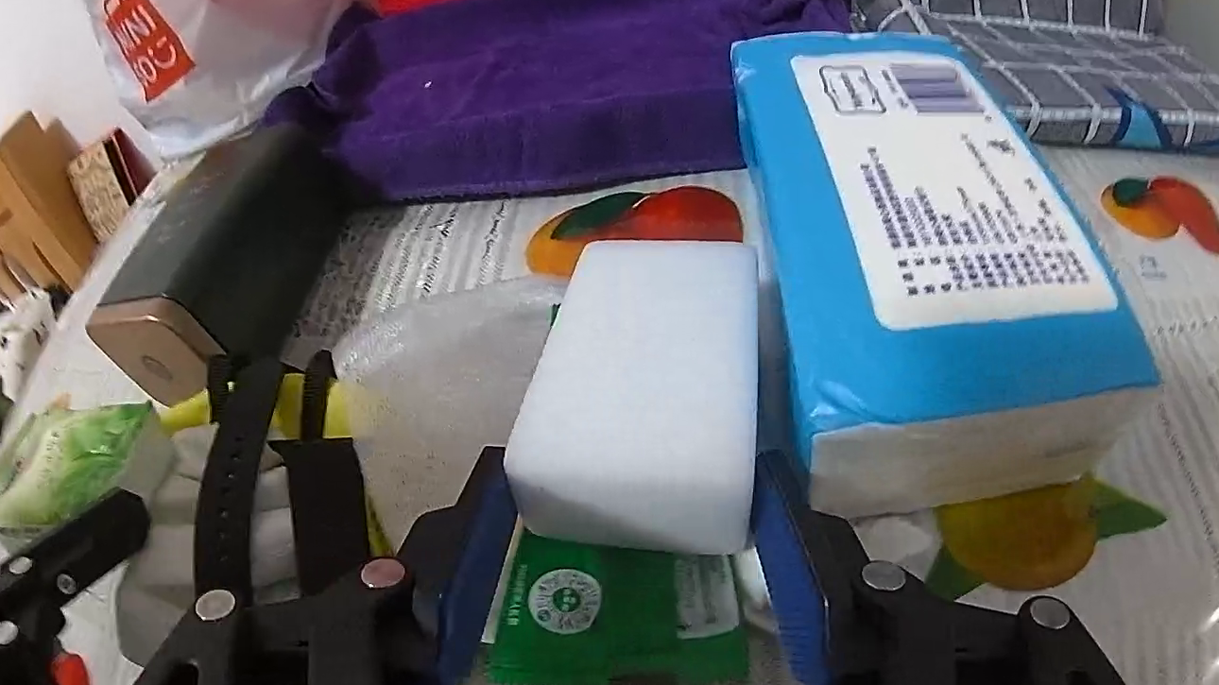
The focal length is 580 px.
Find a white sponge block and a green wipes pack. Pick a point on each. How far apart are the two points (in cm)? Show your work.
White sponge block: pixel (634, 437), depth ≈ 10.9 cm
Green wipes pack: pixel (587, 616), depth ≈ 11.5 cm
Gap in the image plane ≈ 4.4 cm
Depth gap = 11.5 − 10.9 = 0.6 cm
Straight-line distance = √(gap in the image plane² + depth gap²) = √(4.4² + 0.6²) = 4.4 cm
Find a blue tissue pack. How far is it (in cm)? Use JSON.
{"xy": [965, 339], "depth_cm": 10.3}
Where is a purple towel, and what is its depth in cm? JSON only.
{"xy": [582, 79], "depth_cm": 30.9}
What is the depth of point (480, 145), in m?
0.23
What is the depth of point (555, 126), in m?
0.23
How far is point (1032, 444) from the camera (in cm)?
10.5
